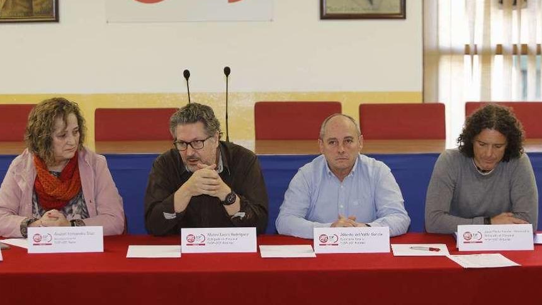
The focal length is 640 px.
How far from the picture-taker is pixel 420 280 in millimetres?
1762

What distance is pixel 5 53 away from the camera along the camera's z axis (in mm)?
6083

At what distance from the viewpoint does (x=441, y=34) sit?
6.16 metres

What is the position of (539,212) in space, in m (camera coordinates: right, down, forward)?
(1.45, 0.33, 3.47)

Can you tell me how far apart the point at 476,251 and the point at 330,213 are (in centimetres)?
73

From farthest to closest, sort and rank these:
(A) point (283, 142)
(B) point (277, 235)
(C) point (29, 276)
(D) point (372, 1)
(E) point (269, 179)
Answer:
(D) point (372, 1) > (A) point (283, 142) > (E) point (269, 179) > (B) point (277, 235) > (C) point (29, 276)

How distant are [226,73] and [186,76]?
10.5 inches

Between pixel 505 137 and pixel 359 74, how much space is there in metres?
3.67

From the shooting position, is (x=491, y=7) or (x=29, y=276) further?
(x=491, y=7)

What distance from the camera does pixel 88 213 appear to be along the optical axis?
2.52m

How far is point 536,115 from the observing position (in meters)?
4.46

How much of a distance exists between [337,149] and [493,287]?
36.2 inches

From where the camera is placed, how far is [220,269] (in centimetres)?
177

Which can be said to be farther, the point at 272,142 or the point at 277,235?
the point at 272,142

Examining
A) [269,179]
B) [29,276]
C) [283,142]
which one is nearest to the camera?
[29,276]

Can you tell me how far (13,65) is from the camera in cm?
610

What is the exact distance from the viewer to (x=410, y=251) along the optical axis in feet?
6.48

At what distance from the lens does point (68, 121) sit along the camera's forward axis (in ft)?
8.02

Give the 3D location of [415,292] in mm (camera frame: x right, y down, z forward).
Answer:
(397, 383, 1761)

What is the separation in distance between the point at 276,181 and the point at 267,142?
30.4 inches

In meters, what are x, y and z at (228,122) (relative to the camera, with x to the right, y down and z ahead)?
(-0.40, -0.28, 6.11)

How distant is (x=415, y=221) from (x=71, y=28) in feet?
13.2

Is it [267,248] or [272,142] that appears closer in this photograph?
[267,248]
